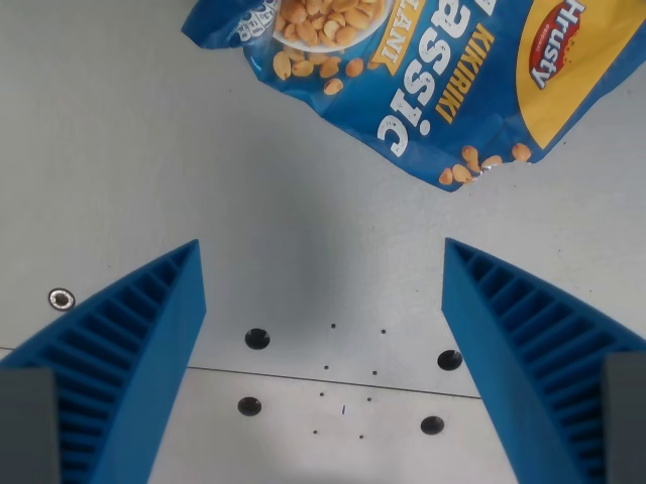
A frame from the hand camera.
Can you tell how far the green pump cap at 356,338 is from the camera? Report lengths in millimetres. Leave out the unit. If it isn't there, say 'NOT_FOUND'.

NOT_FOUND

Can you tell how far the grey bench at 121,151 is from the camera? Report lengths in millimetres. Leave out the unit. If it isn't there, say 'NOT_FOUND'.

375

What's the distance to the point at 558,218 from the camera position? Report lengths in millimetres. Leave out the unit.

399

